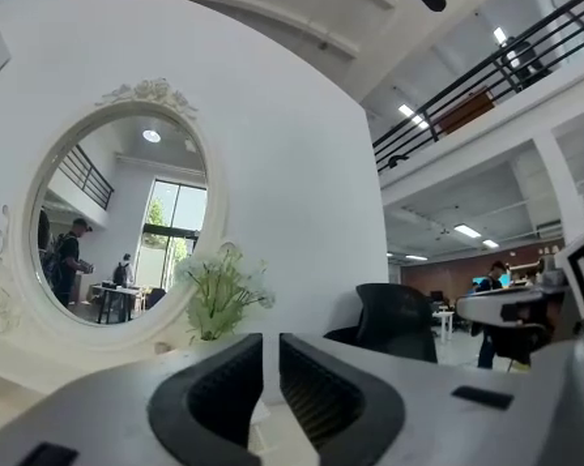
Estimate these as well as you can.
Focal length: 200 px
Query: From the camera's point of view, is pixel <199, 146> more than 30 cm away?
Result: yes
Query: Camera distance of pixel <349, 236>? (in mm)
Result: 678 mm
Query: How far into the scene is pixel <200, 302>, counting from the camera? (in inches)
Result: 11.4 in
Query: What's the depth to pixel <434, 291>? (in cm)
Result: 547.3 cm
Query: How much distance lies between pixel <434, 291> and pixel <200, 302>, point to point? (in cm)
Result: 719.7 cm
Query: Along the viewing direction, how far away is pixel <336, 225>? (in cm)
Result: 66.1 cm
